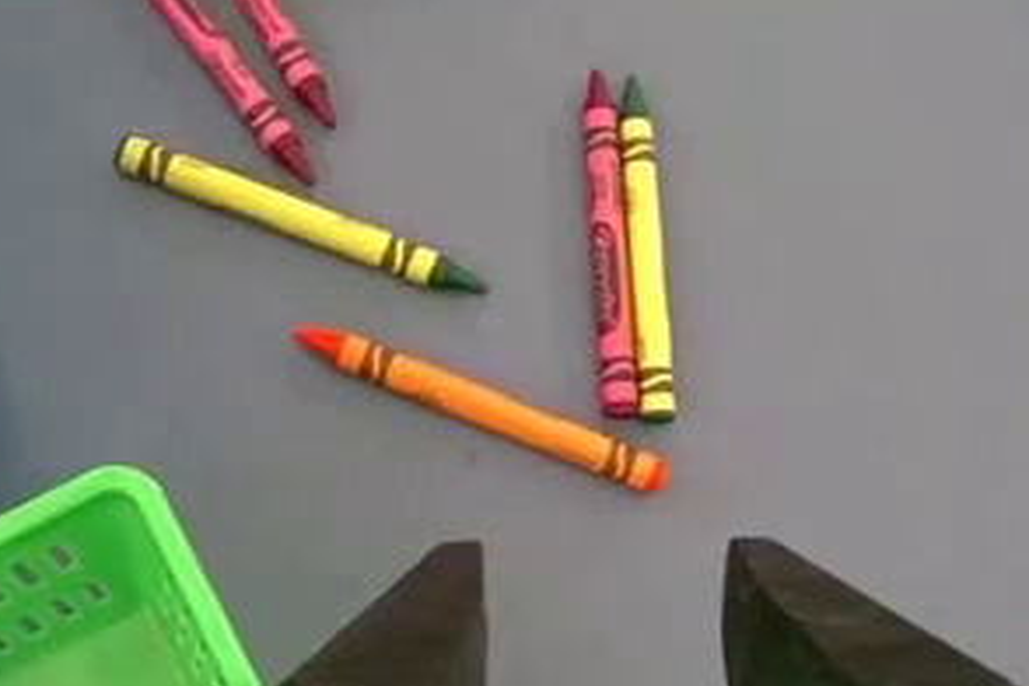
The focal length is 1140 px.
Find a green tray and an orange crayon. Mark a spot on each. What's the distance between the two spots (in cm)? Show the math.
Green tray: at (8, 680), depth ~ 23.5 cm
Orange crayon: at (351, 351), depth ~ 25.9 cm
Difference across the image ~ 9.8 cm
Depth difference = 25.9 - 23.5 = 2.4 cm
Straight-line distance = sqrt(difference across the image**2 + depth difference**2) = sqrt(9.8**2 + 2.4**2) = 10.1 cm
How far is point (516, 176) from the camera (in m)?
0.285
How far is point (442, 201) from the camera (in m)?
0.280
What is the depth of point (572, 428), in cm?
26.2
